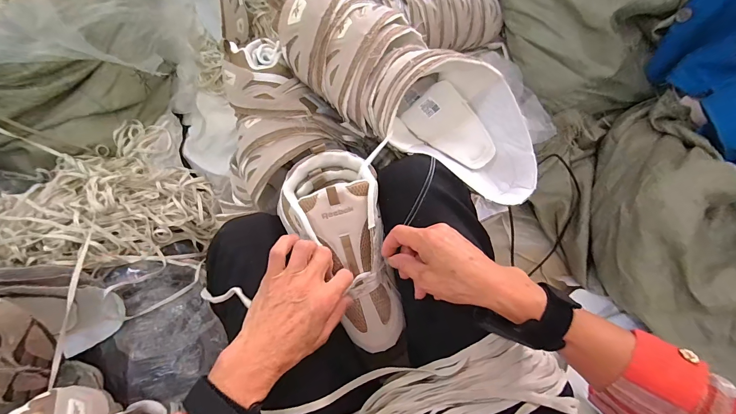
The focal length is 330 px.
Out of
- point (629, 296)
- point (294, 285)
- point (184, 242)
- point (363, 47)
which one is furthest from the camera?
point (184, 242)

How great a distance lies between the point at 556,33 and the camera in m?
0.750

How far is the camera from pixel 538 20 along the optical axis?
757 mm

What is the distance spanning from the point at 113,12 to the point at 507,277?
1001 millimetres

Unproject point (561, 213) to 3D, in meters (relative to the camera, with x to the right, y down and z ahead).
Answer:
(0.440, 0.015, 0.756)

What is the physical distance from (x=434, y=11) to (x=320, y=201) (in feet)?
2.270

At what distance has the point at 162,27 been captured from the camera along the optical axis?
0.864 meters

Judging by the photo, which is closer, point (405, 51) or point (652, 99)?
point (405, 51)

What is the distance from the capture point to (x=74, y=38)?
2.182 ft

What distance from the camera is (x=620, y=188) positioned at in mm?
671

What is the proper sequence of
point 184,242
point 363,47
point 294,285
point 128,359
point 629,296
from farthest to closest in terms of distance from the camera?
point 184,242 > point 629,296 > point 128,359 > point 363,47 > point 294,285

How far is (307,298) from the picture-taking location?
1.005 ft

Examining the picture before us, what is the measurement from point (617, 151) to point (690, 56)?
0.785 feet

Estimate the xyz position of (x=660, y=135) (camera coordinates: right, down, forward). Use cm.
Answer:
(62.0, -15.3, 70.6)

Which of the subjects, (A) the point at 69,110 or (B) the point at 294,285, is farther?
(A) the point at 69,110

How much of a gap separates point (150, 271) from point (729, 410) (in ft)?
2.739

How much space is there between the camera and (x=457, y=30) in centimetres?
85.4

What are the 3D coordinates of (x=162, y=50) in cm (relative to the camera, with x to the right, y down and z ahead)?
(-52.4, -39.9, 84.8)

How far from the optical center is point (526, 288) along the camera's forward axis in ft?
0.951

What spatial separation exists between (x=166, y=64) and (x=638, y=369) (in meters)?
1.071

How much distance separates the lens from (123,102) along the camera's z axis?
0.800 metres

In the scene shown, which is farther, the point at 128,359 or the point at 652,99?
the point at 652,99

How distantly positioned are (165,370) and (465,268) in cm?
57.4
